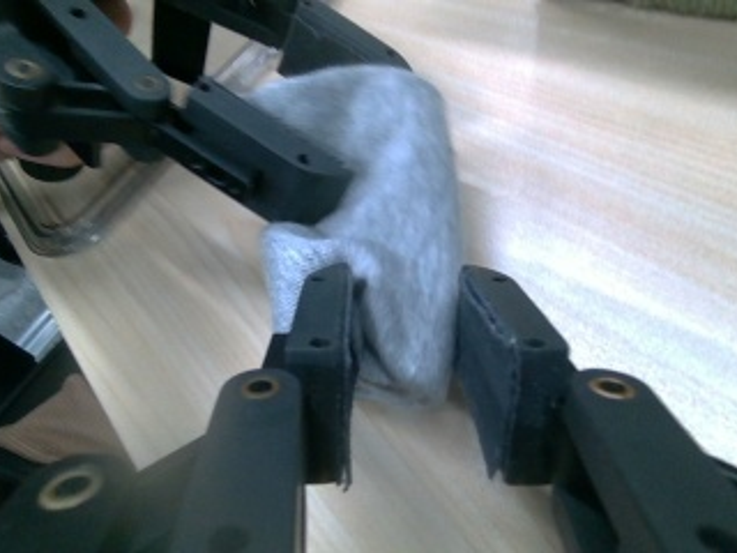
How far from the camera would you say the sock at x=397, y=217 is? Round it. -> 4 inches
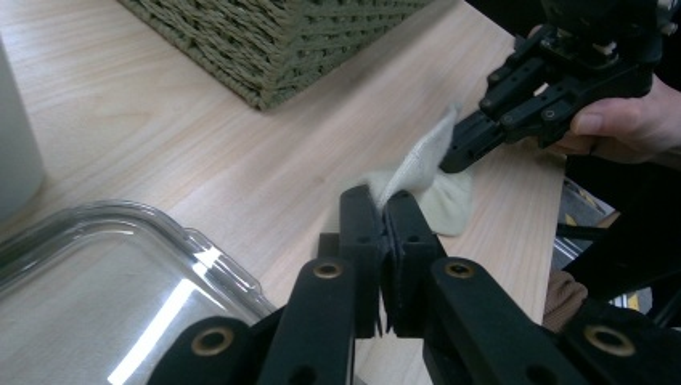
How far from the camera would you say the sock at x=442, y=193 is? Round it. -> 9 inches
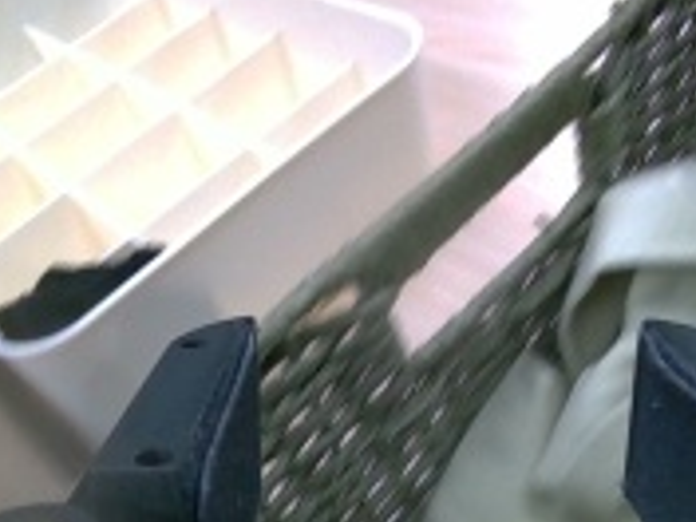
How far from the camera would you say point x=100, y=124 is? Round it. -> 17 inches
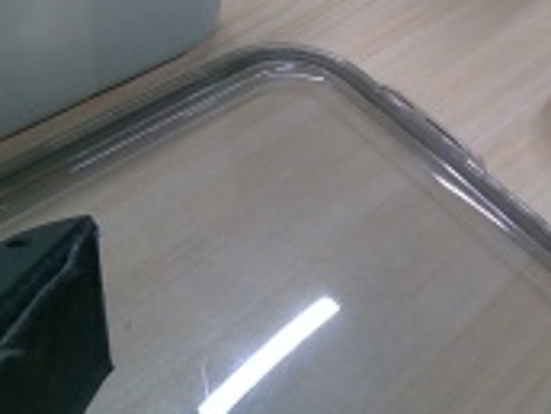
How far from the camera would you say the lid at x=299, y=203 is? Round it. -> 7 inches
